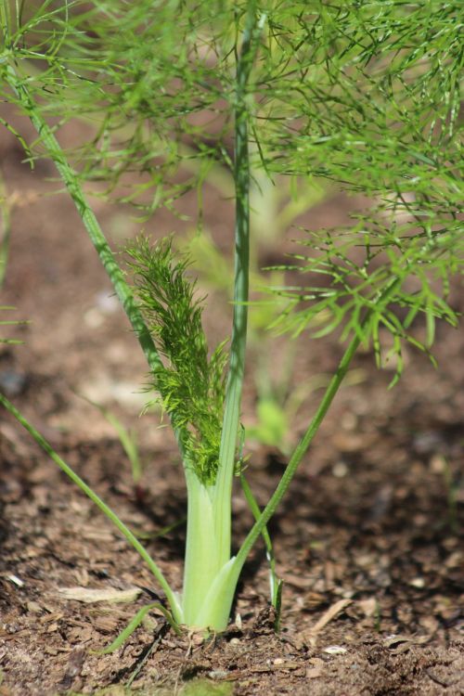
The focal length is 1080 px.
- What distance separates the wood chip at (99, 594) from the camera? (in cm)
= 53.6
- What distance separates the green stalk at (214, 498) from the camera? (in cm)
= 49.4
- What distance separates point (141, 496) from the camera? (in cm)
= 65.9
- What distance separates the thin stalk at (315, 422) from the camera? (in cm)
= 46.4
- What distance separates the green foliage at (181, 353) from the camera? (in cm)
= 49.6
